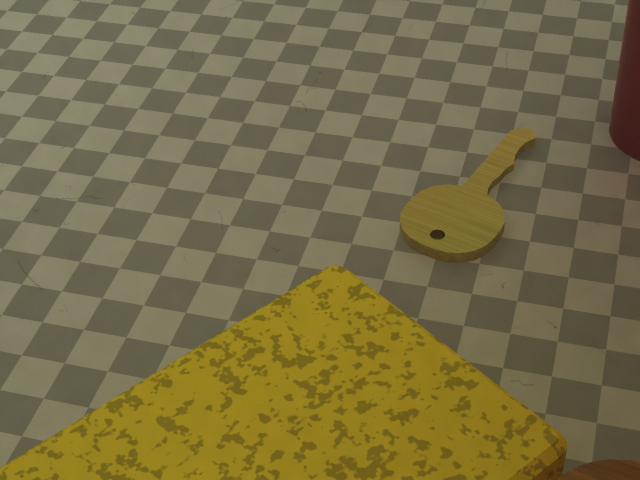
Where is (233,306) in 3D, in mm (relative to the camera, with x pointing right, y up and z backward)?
(-22, -17, -293)

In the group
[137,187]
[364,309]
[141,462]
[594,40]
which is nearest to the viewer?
[141,462]

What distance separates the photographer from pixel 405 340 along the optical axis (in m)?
0.238

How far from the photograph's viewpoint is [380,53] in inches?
14.84

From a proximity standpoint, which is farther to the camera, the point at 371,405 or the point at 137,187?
the point at 137,187

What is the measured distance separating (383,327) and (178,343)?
0.065m

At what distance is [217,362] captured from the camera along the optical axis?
23.6 centimetres

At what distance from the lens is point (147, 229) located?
0.316 meters

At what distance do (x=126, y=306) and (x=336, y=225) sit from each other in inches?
2.42

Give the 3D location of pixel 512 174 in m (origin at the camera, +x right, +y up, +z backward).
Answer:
(0.055, 0.019, -0.327)

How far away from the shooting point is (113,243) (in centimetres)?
31.3

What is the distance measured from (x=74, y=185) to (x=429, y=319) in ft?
0.375

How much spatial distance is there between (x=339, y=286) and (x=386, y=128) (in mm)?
106

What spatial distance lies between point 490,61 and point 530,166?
0.181 ft

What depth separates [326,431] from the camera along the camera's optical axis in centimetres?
22.1

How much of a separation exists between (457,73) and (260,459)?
0.185m

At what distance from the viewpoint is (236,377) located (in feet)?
0.763

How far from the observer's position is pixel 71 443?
222mm

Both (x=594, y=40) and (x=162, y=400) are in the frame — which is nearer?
(x=162, y=400)

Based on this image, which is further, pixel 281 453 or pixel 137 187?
pixel 137 187

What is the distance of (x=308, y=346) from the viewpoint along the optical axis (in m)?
0.238

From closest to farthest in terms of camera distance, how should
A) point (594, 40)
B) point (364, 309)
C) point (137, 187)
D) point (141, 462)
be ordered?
1. point (141, 462)
2. point (364, 309)
3. point (137, 187)
4. point (594, 40)

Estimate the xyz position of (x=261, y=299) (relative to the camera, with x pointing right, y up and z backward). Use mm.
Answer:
(-15, -15, -294)
